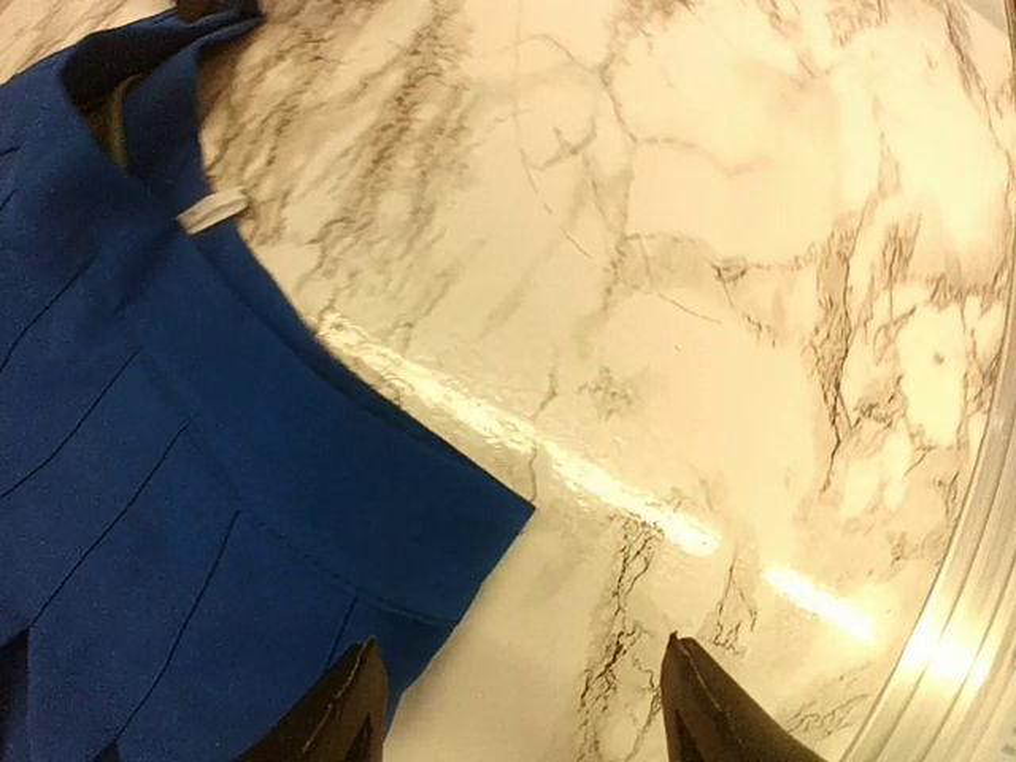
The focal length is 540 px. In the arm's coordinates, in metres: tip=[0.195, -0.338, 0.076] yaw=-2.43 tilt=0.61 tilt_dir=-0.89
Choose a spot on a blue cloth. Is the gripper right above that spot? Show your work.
Blue cloth: pixel (224, 515)
Spot straight below the gripper: (520, 604)
Offset right in the image ≈ -0.095 m
Offset up in the image ≈ 0.026 m
Image right, in the arm's axes = (cos(yaw), sin(yaw)) = (cos(-2.43), sin(-2.43)) = (-0.757, -0.653)
Image up, in the arm's axes = (-sin(yaw), cos(yaw)) = (0.653, -0.757)
Move = offset right * image right + offset up * image up = -0.095 * (-0.757, -0.653) + 0.026 * (0.653, -0.757) = (0.089, 0.042) m
Target = tip + move = (0.195, -0.338) + (0.089, 0.042) = (0.284, -0.296) m
Length of the move = sqrt(0.089^2 + 0.042^2) = 0.098 m
Lined up (within 0.02 m)? 0.098 >= 0.02, so no
